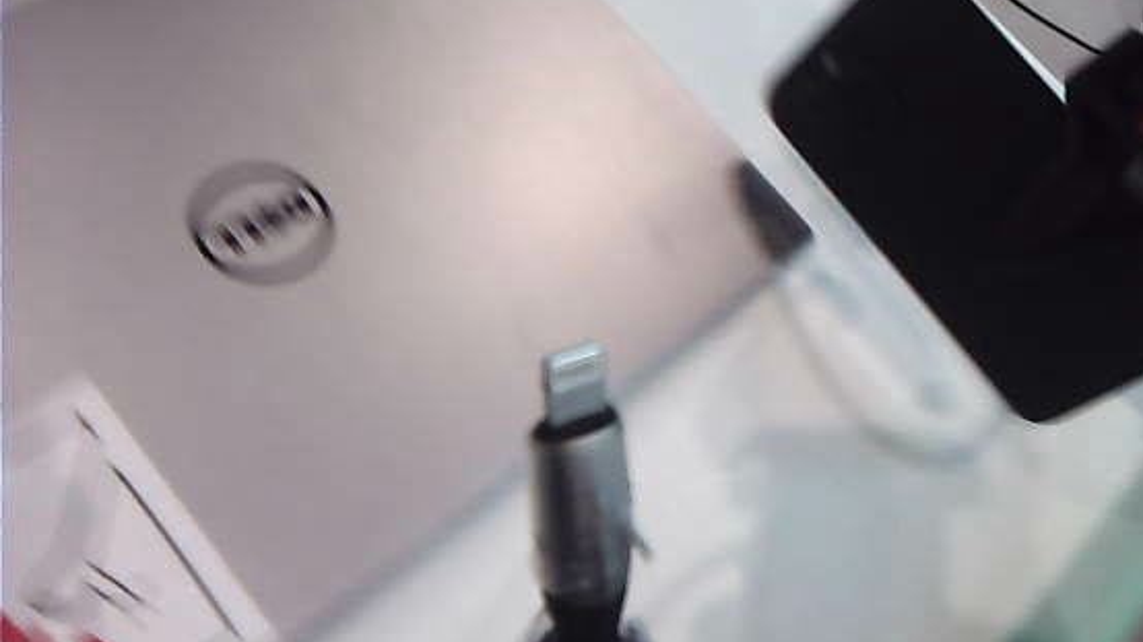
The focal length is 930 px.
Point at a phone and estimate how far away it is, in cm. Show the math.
Pixel: (929, 126)
Edge pixels: (836, 22), (1140, 376)
Apparent span = √((1140 - 836)² + (376 - 22)²) = 467 px
Real span ≈ 15.7 cm
Distance from the camera = focal length × real span / apparent span = 930 × 15.7 / 467 = 31.3 cm
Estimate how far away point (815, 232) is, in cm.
38.8
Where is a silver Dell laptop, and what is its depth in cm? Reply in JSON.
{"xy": [345, 157], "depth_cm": 31.6}
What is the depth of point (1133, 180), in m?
0.28
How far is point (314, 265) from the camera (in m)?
0.30
